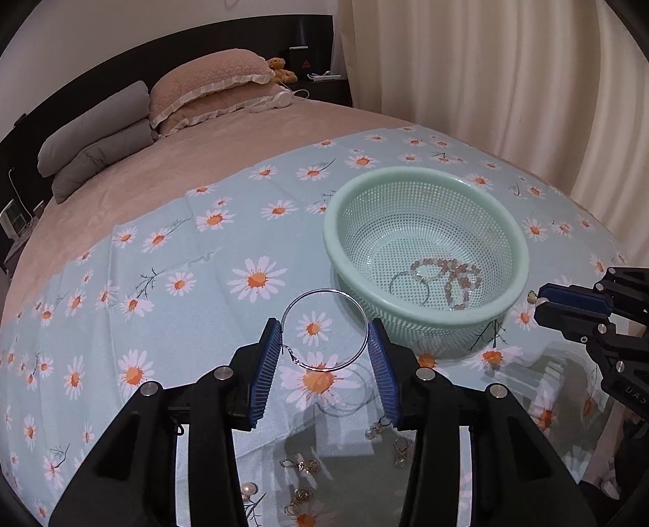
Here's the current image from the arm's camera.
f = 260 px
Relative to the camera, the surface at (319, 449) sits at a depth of 164 mm.
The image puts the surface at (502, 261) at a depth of 226 mm.
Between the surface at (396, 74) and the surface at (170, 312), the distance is 1524 mm.
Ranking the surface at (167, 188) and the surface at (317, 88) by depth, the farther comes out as the surface at (317, 88).
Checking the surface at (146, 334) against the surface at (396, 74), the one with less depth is the surface at (146, 334).
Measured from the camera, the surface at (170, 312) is 251 mm away.
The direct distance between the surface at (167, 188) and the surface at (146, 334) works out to 391 mm.
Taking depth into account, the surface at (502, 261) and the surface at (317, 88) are 1521 mm apart.
